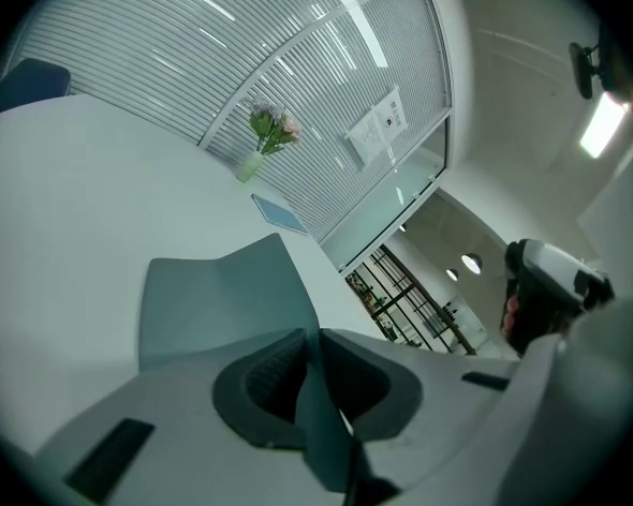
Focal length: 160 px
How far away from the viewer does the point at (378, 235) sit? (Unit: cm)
198.7 centimetres
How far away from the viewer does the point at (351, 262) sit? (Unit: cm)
212.1 centimetres
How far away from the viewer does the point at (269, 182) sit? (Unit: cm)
77.9 centimetres
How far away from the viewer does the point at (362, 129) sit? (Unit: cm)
77.3 centimetres
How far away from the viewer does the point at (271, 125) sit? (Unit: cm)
42.6 centimetres
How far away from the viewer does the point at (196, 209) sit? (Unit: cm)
24.5 centimetres
